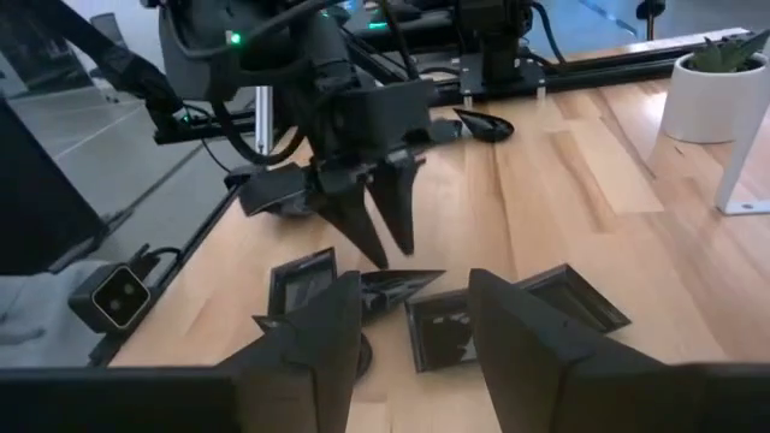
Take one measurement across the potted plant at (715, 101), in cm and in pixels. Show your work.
True span ≈ 10.0 cm
Opposite edges: (715, 42), (715, 142)
Apparent span = 142 − 42 = 100 px
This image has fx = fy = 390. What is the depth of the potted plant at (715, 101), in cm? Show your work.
Distance from the camera = focal length × true span ÷ apparent span = 390 × 10.0 ÷ 100 = 39.0 cm
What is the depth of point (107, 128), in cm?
401.9
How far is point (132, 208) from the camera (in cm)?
242.8
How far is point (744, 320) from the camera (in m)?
0.249
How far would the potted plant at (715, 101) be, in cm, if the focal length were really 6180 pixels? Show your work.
Distance from the camera = focal length × true span ÷ apparent span = 6180 × 10.0 ÷ 100 = 618.0 cm
